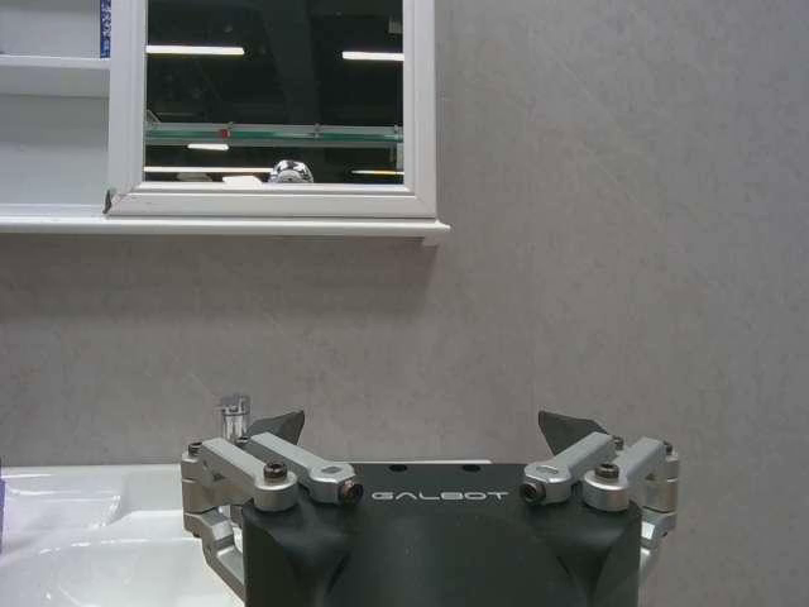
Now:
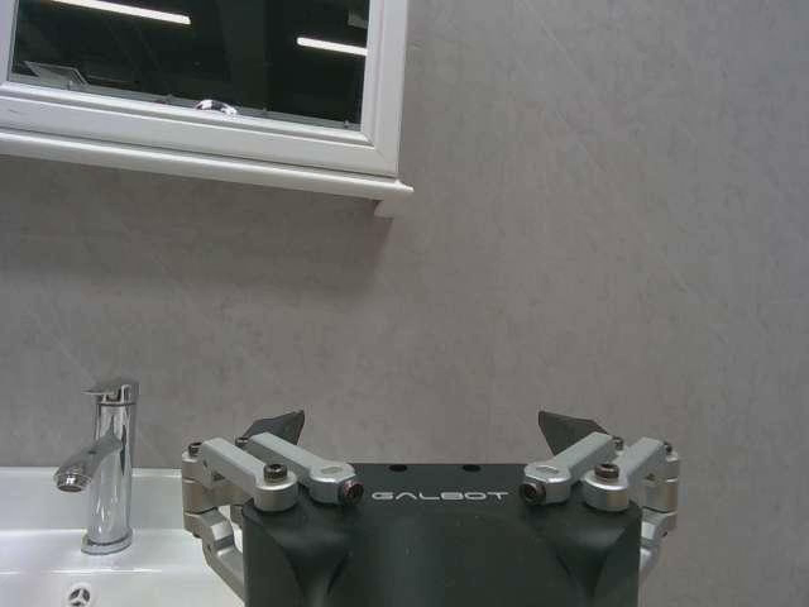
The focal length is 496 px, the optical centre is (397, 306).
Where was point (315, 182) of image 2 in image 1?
[371, 230]
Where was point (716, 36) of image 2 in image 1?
[725, 44]
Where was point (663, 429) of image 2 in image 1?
[695, 410]
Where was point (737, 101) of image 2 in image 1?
[751, 103]
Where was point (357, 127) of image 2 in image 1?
[400, 177]
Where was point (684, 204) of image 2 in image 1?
[703, 205]
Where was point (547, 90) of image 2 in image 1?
[565, 118]
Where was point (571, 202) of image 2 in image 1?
[595, 216]
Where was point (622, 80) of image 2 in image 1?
[635, 99]
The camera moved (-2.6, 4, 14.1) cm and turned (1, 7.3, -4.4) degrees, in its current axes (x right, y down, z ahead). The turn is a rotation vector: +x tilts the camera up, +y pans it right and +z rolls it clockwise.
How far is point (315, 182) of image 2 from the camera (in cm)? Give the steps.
Same point in image 1: (371, 230)
Lens distortion: small
Without the rotation = (371, 230) rotated by (-1, -7.3, 4.4) degrees = (313, 234)
Parallax in y = 234 - 182 = 52 px
Pixels from centre = 234 - 306 = -72 px
Depth = (focal length · move down - pixels from centre · move ahead) / parallax = (496 · 4 - (-72) · 14.1) / 52 = (1984 - (-1015.2)) / 52 = 2999.2 / 52 = 57.7 cm
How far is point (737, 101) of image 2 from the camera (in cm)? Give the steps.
Same point in image 1: (751, 103)
Lens distortion: small
Without the rotation = (751, 103) rotated by (-1, -7.3, 4.4) degrees = (674, 151)
Parallax in x = 674 - 737 = -63 px
Pixels from centre = 674 - 397 = 277 px
Depth = (focal length · move right - pixels from centre · move ahead) / parallax = (496 · (-2.6) - 277 · 14.1) / (-63) = (-1289.6 - 3905.7) / (-63) = -5195.3 / (-63) = 82.5 cm
